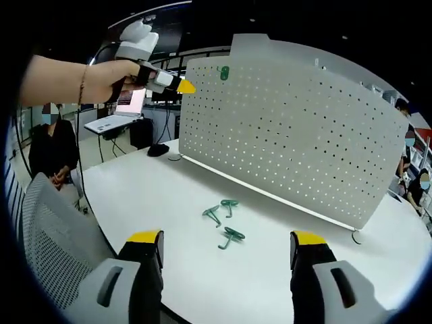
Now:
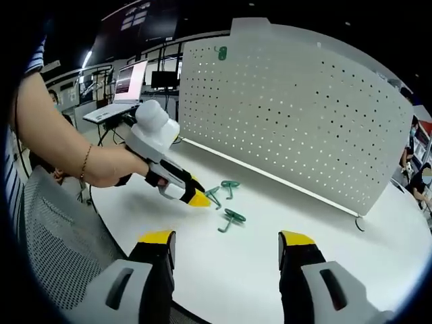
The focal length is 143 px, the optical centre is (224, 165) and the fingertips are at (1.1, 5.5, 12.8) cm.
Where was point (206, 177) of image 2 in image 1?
[206, 196]
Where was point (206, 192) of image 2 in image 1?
[207, 210]
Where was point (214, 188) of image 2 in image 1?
[214, 207]
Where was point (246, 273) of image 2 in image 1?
[246, 287]
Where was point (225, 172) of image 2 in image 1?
[224, 192]
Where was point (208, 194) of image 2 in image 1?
[208, 212]
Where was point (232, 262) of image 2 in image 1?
[232, 277]
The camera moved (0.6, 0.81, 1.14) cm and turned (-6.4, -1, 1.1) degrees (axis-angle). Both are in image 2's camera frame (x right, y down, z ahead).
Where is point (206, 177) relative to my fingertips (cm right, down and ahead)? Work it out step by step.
Same point in image 1: (206, 196)
Lens distortion: small
Corrected for the turn = (206, 196) rotated by (6.4, 1, -1.1) degrees = (209, 180)
Disparity in x = 209 − 206 = 3 px, too small to triangulate
Depth by eye ≈ 35.8 cm
Right of the camera = (x − centre x) × depth ÷ focal length = (206 − 224) × 35.8 ÷ 143 = -4.5 cm
Down from the camera = (y − centre y) × depth ÷ focal length = (177 − 165) × 35.8 ÷ 143 = 3.0 cm
Offset = (right, down, depth) − fingertips = (-4.5, 3.0, 35.8) − (1.1, 5.5, 12.8) = (-5.6, -2.5, 23.0) cm
Would the fingertips close on that exact spot? no
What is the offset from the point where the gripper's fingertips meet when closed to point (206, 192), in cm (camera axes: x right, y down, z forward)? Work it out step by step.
Same point in image 1: (207, 210)
Lens distortion: small
Corrected for the turn = (207, 210) rotated by (6.4, 1, -1.1) degrees = (211, 193)
Disparity in x = 211 − 206 = 5 px, too small to triangulate
Depth by eye ≈ 30.3 cm
Right of the camera = (x − centre x) × depth ÷ focal length = (206 − 224) × 30.3 ÷ 143 = -3.8 cm
Down from the camera = (y − centre y) × depth ÷ focal length = (192 − 165) × 30.3 ÷ 143 = 5.7 cm
Offset = (right, down, depth) − fingertips = (-3.8, 5.7, 30.3) − (1.1, 5.5, 12.8) = (-4.9, 0.2, 17.5) cm
Would the fingertips close on that exact spot? no
